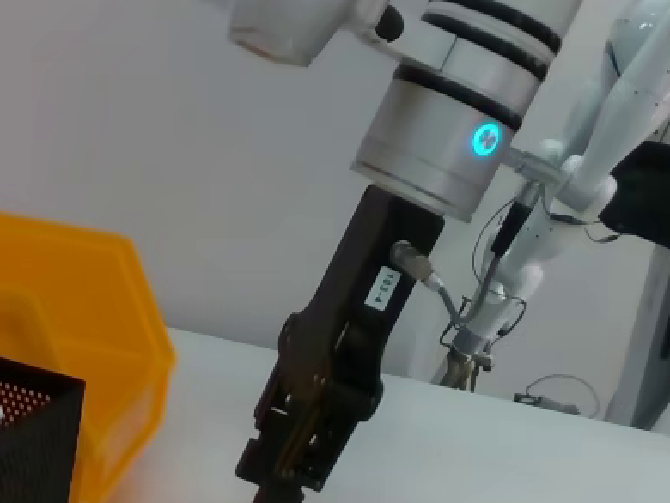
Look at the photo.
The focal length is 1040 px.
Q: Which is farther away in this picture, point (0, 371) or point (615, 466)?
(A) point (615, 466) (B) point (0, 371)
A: A
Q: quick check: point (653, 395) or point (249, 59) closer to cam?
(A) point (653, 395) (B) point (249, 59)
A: B
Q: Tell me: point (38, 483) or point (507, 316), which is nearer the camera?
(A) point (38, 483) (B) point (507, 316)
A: A
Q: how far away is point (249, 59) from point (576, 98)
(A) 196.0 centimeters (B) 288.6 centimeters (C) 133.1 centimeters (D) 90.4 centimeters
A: C
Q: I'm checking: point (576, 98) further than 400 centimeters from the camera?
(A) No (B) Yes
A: A
